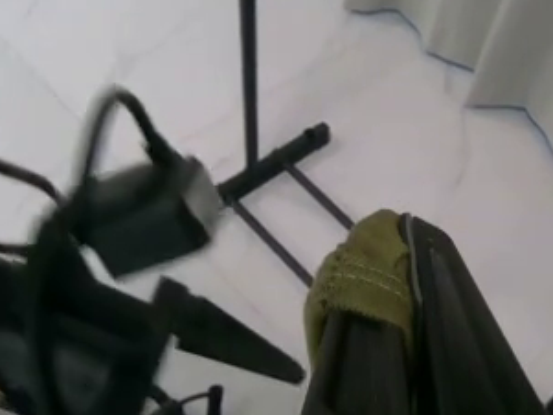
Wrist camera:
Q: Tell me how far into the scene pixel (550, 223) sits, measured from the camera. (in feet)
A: 4.0
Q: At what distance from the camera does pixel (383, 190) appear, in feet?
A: 4.1
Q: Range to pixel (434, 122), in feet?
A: 4.5
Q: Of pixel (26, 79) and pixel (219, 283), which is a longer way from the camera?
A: pixel (26, 79)
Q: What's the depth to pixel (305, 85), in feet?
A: 4.6
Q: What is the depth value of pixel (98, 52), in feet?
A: 4.7
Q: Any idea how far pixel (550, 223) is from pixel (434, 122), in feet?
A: 1.2
